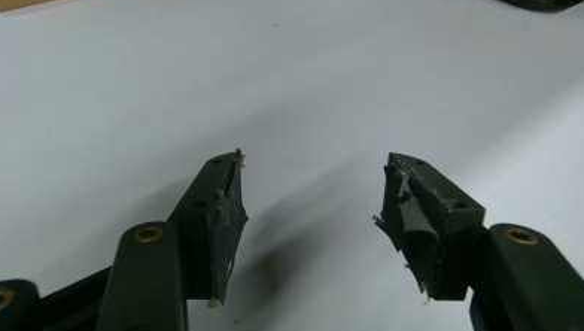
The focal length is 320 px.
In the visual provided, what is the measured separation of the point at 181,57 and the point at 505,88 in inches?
7.29

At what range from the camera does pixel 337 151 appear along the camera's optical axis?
0.498 ft

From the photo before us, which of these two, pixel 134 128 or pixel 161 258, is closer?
pixel 161 258

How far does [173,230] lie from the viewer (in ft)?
0.231

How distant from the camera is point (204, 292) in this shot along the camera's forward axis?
7.5 cm

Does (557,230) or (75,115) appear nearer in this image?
(75,115)

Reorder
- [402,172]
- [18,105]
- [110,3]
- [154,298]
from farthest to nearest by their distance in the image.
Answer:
[110,3]
[18,105]
[402,172]
[154,298]

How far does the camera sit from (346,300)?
0.414ft

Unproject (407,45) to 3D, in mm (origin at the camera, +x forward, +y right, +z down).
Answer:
(190, 68, -70)

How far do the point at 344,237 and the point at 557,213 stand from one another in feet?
0.384

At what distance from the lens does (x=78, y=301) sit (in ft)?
0.208

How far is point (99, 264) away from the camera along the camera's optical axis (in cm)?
11.2

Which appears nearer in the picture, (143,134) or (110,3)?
(143,134)

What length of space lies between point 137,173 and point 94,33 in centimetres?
7.5

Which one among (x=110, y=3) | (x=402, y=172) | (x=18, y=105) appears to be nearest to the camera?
(x=402, y=172)

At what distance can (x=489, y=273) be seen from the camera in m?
0.067

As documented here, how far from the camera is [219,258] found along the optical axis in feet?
0.254

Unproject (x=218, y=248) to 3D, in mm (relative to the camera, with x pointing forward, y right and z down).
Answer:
(77, -18, 20)

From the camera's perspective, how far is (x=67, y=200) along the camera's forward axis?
11.8cm

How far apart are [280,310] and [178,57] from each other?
122 millimetres

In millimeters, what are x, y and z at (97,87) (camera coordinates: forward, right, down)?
(139, -85, -34)

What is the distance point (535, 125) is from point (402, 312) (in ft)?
0.452

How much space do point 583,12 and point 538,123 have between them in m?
0.131
